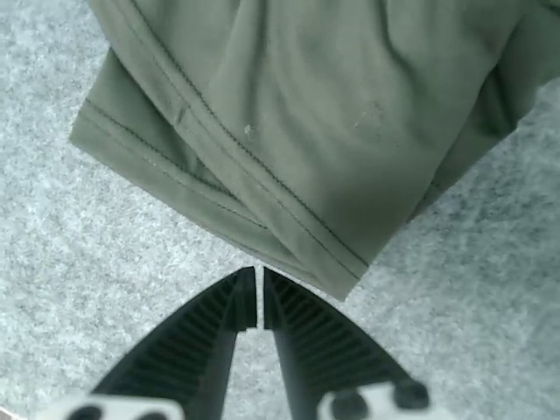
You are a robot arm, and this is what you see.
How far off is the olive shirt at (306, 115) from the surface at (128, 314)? 12.7cm.
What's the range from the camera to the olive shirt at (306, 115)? 16.1cm.
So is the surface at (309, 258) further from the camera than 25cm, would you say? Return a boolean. False
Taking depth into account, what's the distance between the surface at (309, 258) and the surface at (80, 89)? 12.7cm.
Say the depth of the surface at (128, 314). 19.3cm.
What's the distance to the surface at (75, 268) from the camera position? 19.3cm.
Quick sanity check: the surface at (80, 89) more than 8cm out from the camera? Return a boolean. True
